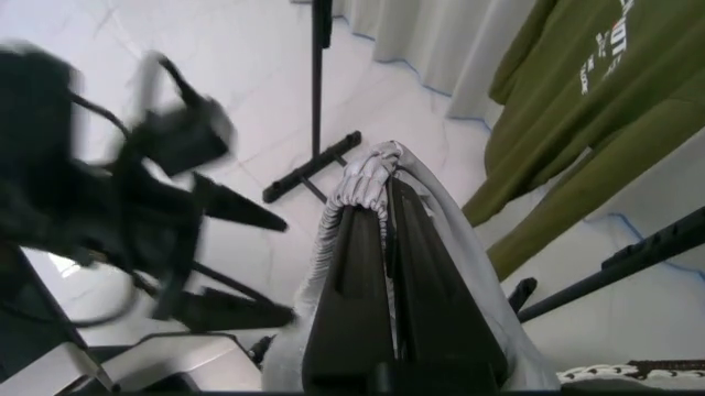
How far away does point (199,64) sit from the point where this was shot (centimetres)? Point (199,64) sits about 141.8 cm away.
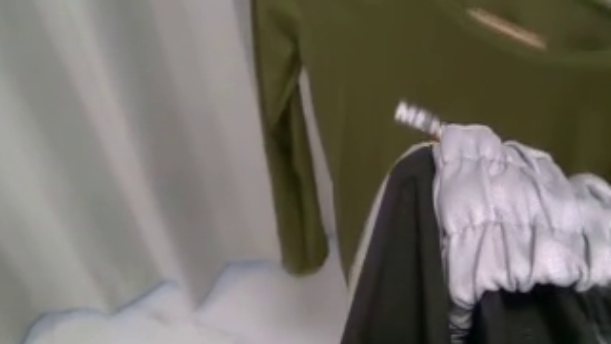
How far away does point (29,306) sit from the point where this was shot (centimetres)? Point (29,306) sits about 138.0 cm away.
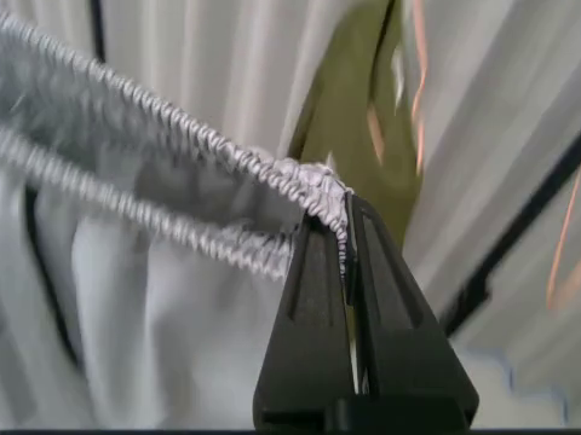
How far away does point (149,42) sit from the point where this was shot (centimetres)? Point (149,42) sits about 136.0 cm away.
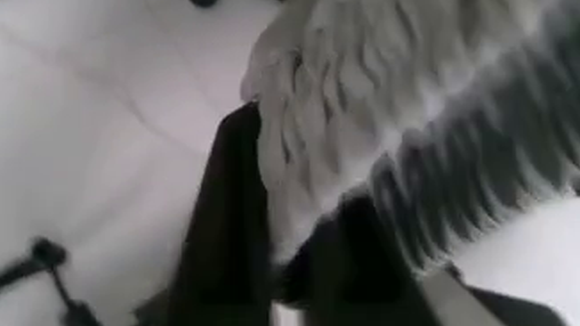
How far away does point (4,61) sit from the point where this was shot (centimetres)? Point (4,61) sits about 65.6 cm away.
